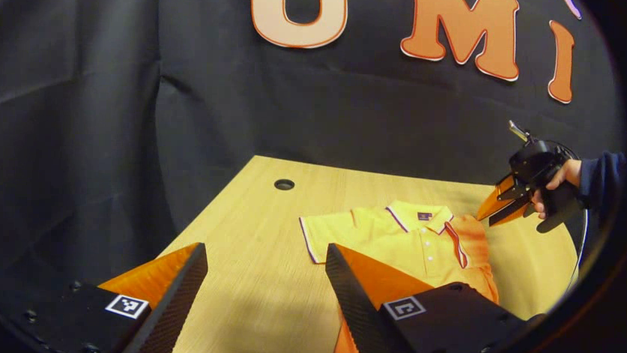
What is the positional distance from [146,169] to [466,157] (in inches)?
39.23

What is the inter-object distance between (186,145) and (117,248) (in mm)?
453

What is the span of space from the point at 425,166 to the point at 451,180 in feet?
0.393

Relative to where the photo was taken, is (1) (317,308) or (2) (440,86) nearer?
(1) (317,308)

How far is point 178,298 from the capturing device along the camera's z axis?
0.288 ft

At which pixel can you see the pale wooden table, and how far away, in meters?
(244,290), 0.319 meters

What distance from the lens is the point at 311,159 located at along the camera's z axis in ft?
2.453

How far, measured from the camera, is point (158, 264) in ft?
0.348

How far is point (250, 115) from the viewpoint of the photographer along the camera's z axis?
0.693 meters

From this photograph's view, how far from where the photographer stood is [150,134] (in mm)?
588

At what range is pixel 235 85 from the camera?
2.082 feet

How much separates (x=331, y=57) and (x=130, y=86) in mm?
566

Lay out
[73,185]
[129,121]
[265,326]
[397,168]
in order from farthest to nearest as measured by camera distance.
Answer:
[397,168]
[129,121]
[73,185]
[265,326]

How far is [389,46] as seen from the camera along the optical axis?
1.676 ft

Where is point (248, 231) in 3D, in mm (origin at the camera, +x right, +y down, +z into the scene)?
(-122, 124, 446)

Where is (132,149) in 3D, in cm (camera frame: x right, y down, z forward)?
(-50.2, -7.1, 52.8)

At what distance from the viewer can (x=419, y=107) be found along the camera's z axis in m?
0.595

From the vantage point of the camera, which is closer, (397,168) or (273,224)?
(273,224)
